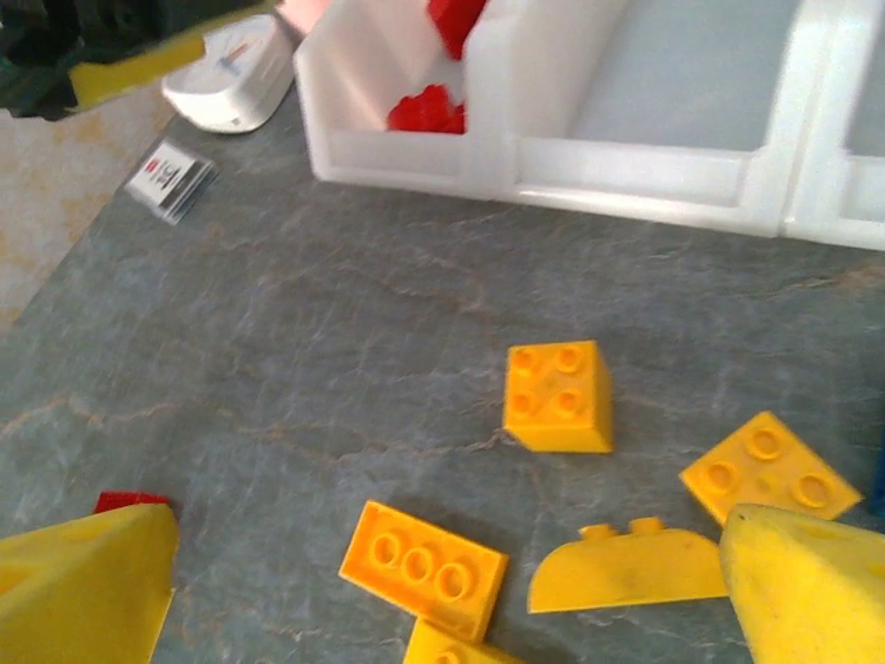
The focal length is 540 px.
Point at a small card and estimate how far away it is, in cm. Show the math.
Location: (173, 173)
Opposite edges: (149, 208), (189, 154)
Size in the image = sqrt((189 - 149)^2 + (208 - 154)^2) = 67 px
Actual size ≈ 5.4 cm
Distance from the camera = focal length * actual size / size in the image = 540 * 5.4 / 67 = 43.5 cm
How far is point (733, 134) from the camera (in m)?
0.244
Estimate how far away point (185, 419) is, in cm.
31.8
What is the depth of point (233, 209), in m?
0.391
